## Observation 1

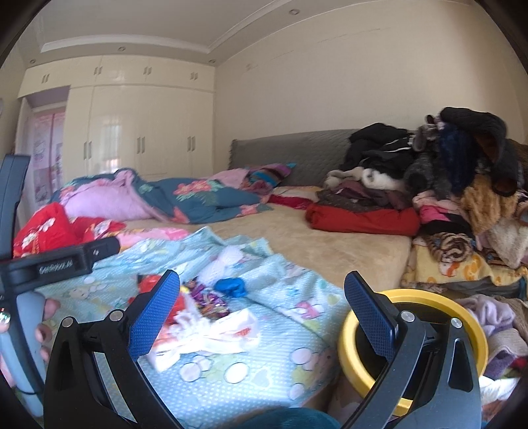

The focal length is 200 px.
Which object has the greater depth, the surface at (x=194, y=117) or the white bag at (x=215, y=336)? The surface at (x=194, y=117)
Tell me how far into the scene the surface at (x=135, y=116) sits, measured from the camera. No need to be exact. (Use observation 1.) 2.2 meters
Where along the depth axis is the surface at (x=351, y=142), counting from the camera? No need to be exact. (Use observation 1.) 1.1 meters
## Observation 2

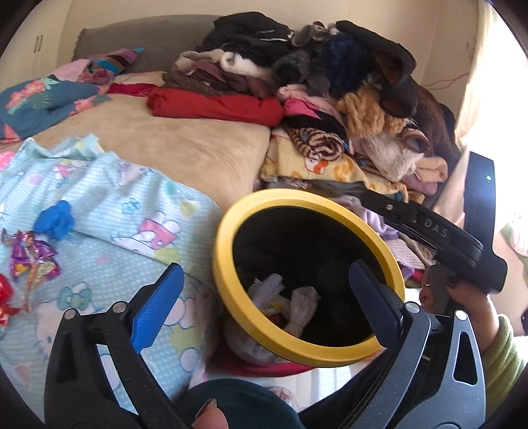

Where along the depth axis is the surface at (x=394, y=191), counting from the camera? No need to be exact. 0.8 meters
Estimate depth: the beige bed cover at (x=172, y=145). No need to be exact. 0.4 meters
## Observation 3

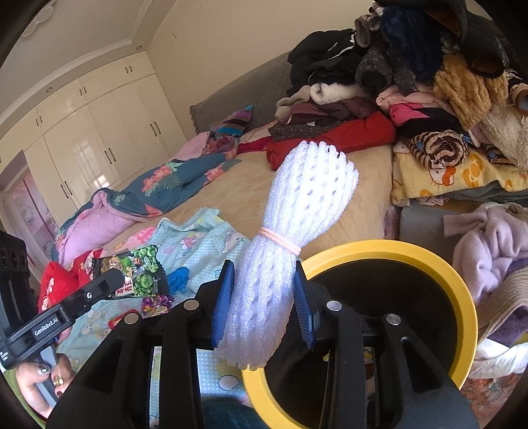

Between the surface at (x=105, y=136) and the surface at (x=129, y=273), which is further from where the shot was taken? The surface at (x=105, y=136)
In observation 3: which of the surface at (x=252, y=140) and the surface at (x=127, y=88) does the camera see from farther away The surface at (x=127, y=88)
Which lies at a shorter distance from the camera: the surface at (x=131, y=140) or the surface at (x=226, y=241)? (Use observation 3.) The surface at (x=226, y=241)
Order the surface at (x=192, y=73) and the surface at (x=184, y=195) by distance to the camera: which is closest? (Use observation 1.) The surface at (x=184, y=195)
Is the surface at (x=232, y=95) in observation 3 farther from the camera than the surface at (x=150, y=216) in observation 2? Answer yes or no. Yes
